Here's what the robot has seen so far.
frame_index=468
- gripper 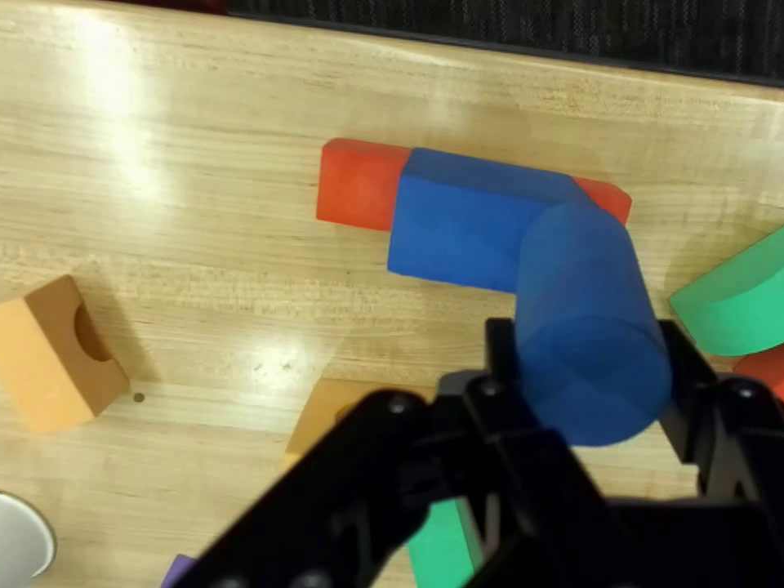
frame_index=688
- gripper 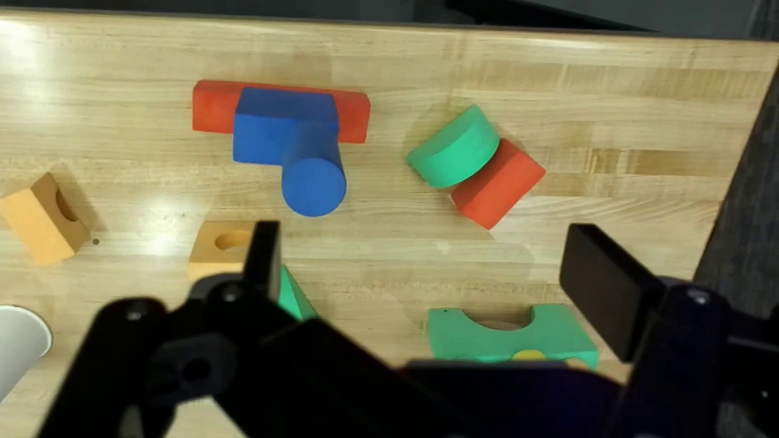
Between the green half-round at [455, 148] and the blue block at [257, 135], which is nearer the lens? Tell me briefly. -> Going with the blue block.
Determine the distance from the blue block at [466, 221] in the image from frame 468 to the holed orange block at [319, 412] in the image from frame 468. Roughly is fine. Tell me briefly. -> I get 167 millimetres.
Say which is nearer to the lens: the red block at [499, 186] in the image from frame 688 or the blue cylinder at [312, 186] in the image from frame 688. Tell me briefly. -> The closer one is the blue cylinder.
